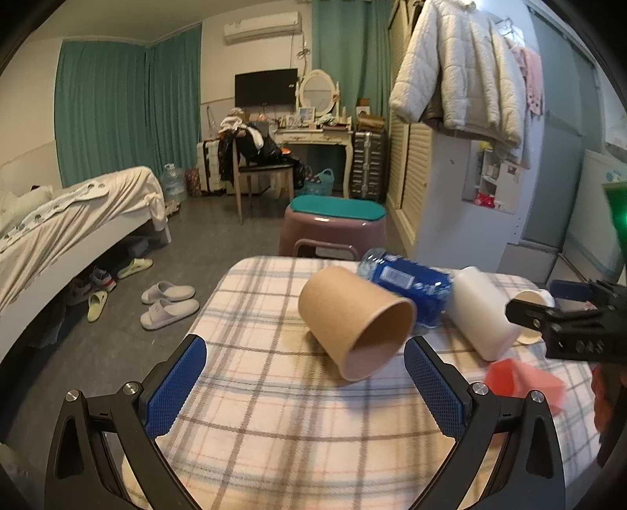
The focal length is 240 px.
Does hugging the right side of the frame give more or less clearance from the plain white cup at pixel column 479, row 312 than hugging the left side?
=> less
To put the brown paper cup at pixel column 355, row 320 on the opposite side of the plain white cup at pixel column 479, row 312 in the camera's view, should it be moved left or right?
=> right
